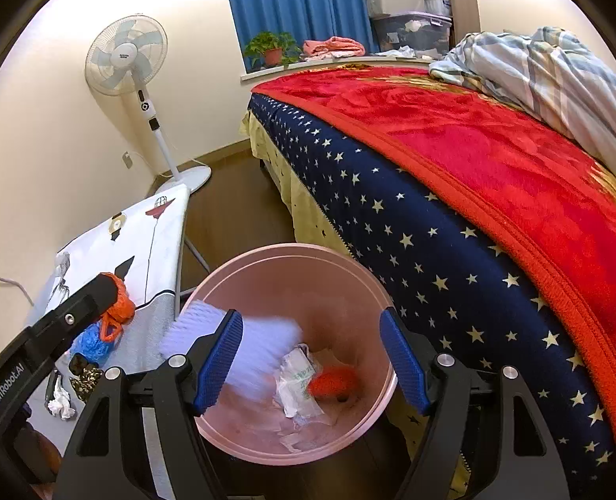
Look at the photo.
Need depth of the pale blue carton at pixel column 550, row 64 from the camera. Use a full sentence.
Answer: I can't find the pale blue carton in this picture.
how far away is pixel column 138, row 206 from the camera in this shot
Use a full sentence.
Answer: The range from the camera to pixel column 138, row 206 is 0.455 meters.
